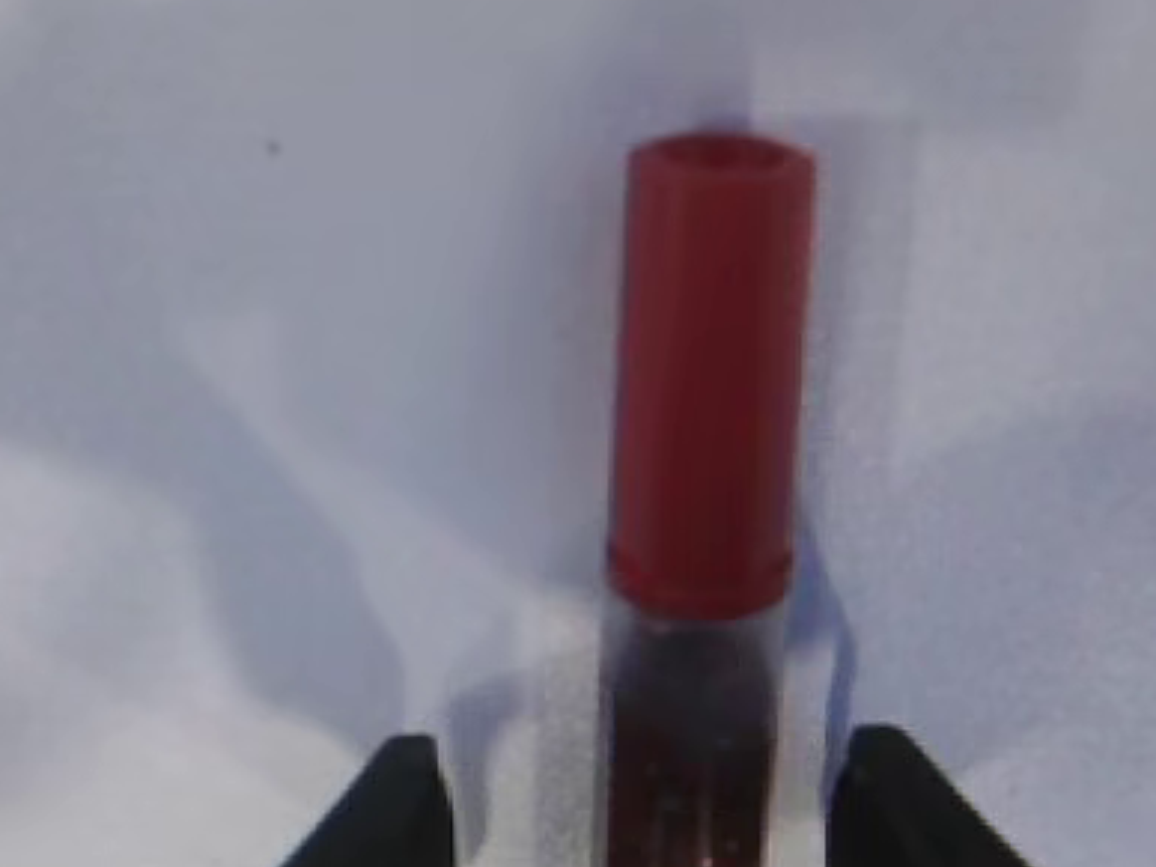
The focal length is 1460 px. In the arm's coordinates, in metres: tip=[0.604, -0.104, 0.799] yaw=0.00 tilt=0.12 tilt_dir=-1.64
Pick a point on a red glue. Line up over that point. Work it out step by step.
Red glue: at (695, 794)
Going straight down, the gripper lands at: (633, 775)
Gap right in the picture ≈ 0.004 m
Gap up in the picture ≈ 0.006 m
Picture right, in the arm's axes = (cos(yaw), sin(yaw)) = (cos(0.00), sin(0.00)) = (1.000, 0.000)
Picture up, in the arm's axes = (-sin(yaw), cos(yaw)) = (0.000, 1.000)
Move = gap right × picture right + gap up × picture up = 0.004 × (1.000, 0.000) + 0.006 × (0.000, 1.000) = (0.004, 0.006) m
New position = tip + move = (0.604, -0.104) + (0.004, 0.006) = (0.608, -0.098) m
Distance to move = √(0.004² + 0.006²) = 0.007 m
Already lined up (within 0.02 m)? 0.007 < 0.02, so yes
